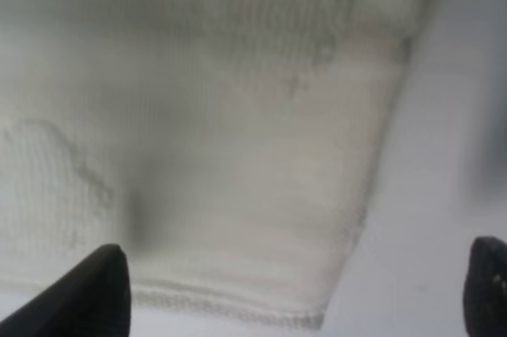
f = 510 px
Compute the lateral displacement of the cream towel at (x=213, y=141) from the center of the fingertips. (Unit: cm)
1.8 centimetres left
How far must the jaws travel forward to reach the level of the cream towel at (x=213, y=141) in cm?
0.6 centimetres
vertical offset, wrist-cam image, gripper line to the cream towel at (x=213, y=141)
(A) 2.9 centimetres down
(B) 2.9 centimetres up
B
